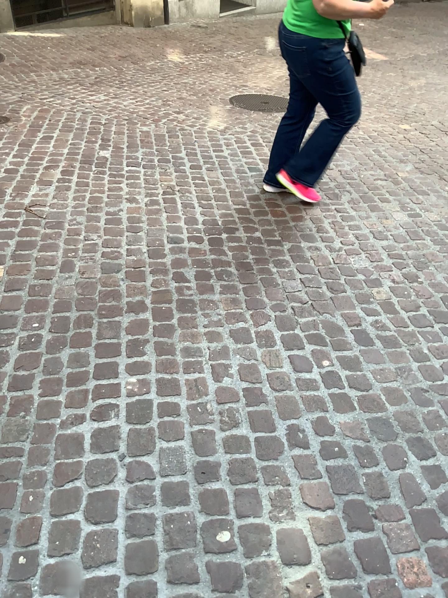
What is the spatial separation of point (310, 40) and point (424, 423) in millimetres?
1835

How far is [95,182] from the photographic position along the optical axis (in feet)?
10.0

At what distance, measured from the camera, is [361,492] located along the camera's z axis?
156 cm

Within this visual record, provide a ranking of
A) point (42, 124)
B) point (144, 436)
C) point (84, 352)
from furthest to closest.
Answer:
point (42, 124), point (84, 352), point (144, 436)

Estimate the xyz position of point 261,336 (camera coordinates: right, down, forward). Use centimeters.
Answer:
(15, 16, 209)

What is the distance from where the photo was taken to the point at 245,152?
3.72 metres

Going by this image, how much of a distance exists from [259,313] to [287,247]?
1.92 feet

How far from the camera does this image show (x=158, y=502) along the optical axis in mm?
1483

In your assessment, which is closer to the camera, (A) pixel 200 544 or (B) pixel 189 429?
(A) pixel 200 544

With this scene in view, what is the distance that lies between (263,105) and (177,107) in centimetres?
87

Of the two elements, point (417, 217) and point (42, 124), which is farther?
point (42, 124)

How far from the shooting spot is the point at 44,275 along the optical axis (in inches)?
89.4

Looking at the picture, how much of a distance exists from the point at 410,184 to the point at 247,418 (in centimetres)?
244

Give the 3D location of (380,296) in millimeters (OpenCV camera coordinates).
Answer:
(747, -3, 2383)

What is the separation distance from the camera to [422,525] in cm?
149

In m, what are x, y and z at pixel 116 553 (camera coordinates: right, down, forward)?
(-0.30, 0.70, 1.37)

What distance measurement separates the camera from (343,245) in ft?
8.93

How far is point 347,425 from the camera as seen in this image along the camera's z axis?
1762 mm

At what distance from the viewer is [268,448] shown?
1660 mm

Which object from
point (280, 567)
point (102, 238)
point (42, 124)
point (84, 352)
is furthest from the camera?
point (42, 124)

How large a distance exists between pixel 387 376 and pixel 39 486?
132cm

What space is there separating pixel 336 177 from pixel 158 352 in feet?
6.96

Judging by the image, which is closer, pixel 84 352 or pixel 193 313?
pixel 84 352
